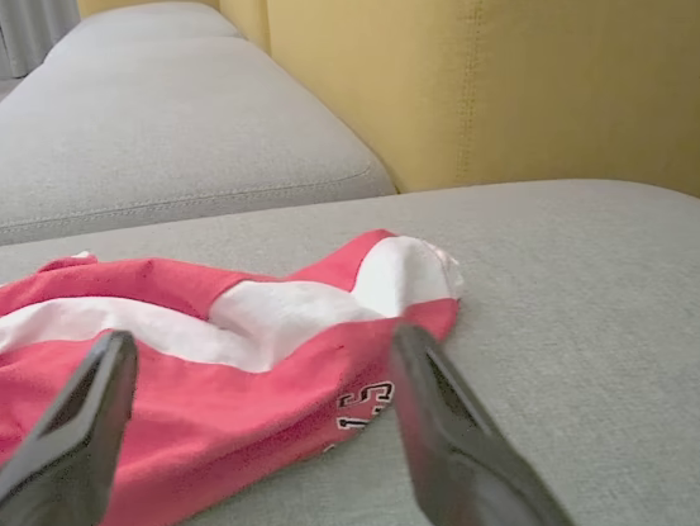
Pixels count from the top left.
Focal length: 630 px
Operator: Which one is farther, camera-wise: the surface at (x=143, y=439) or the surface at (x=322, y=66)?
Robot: the surface at (x=322, y=66)
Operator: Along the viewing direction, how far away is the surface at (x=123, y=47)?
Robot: 133.5 cm
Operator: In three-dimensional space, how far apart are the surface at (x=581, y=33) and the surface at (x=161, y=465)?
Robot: 55.2 cm
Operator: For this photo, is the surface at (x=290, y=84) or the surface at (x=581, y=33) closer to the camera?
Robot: the surface at (x=581, y=33)
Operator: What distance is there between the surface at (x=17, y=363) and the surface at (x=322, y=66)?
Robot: 90.5 cm
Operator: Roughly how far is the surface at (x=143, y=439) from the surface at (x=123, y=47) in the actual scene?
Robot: 132.5 cm
